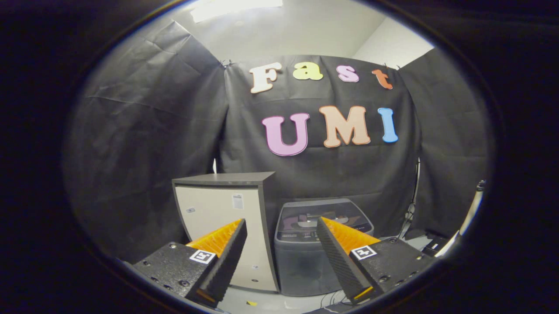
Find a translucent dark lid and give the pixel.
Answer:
(321, 214)

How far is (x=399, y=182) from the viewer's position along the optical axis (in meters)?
0.323

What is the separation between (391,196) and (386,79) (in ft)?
1.630

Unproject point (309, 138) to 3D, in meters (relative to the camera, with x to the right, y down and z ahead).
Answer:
(0.066, -0.071, 0.347)

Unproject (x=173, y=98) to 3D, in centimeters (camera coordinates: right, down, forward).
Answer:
(-24.0, -16.2, 21.3)

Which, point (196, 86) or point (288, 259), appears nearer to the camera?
point (288, 259)

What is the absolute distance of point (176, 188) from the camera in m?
0.197

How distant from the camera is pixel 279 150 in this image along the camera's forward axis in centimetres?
36.1

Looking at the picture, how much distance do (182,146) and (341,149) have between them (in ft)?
1.244

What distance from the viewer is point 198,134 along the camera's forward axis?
302mm

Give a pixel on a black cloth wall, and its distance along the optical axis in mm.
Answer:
(340, 174), 344 mm

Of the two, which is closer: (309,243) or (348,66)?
(309,243)

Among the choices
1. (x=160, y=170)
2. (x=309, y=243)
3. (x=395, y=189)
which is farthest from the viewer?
(x=395, y=189)

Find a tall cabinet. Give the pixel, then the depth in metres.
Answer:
(227, 217), 0.185 metres

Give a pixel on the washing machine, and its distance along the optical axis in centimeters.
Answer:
(305, 257), 17.1 centimeters

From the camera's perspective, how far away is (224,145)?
1.219ft

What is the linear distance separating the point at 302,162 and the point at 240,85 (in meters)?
0.329

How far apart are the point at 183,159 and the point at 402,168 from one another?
1.932 feet

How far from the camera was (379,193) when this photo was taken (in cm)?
33.0

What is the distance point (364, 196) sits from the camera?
13.20 inches

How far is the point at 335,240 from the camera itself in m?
0.090
